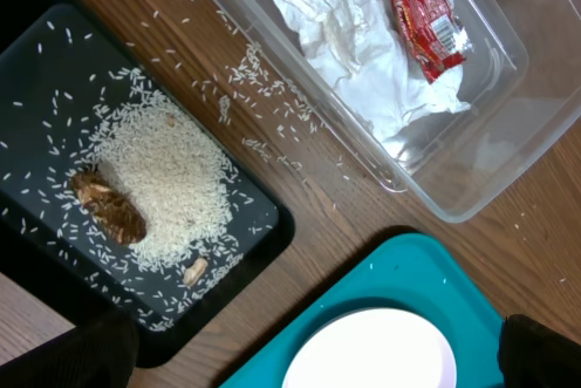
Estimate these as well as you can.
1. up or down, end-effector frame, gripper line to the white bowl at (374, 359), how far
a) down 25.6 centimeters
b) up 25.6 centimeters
a)
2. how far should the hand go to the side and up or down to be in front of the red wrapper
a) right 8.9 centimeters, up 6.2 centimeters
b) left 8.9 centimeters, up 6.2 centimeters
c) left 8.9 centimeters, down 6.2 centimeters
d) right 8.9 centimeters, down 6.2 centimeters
a)
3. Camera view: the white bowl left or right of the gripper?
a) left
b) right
b)
